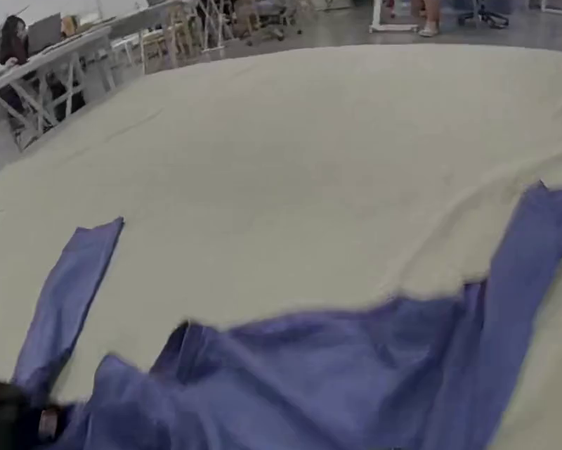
Which of point (x=380, y=19) or point (x=367, y=12) is the shorter distance from the camera?
Answer: Of point (x=380, y=19) and point (x=367, y=12), the one in front from the camera's view is point (x=380, y=19).
How much distance separates the camera from point (x=518, y=332), in mm?
Answer: Measured from the camera, point (x=518, y=332) is 259 millimetres away.
Range to point (x=546, y=142), in mm?
Answer: The photo places point (x=546, y=142) at a depth of 488 millimetres.
Please report the distance between the lens and point (x=440, y=42). Answer in mm.
Answer: The photo places point (x=440, y=42) at a depth of 3318 millimetres.
What is the depth value of point (x=379, y=314), in mm?
Answer: The photo places point (x=379, y=314) at a depth of 309 millimetres.
